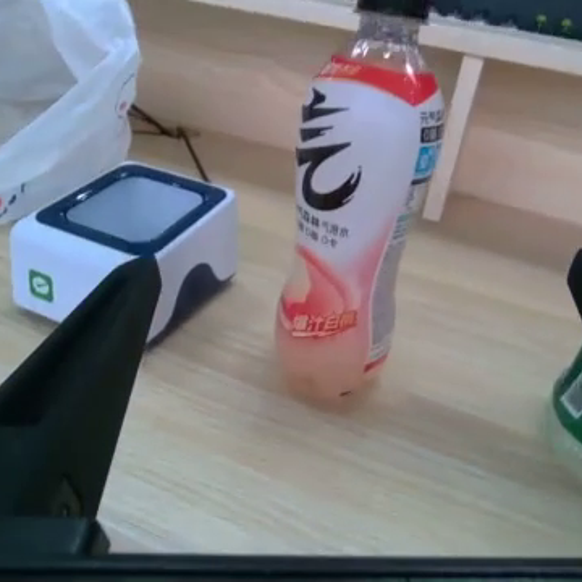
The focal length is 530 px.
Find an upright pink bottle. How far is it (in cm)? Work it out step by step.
Location: (356, 243)
Edges: (297, 191), (417, 207)
Span in the image = √((417 − 297)² + (207 − 191)²) = 121 px
Physical span ≈ 5.6 cm
Distance = focal length × physical span ÷ span in the image = 530 × 5.6 ÷ 121 = 24.5 cm
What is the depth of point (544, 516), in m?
0.262
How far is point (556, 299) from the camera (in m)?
0.445
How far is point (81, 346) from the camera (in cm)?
9.0
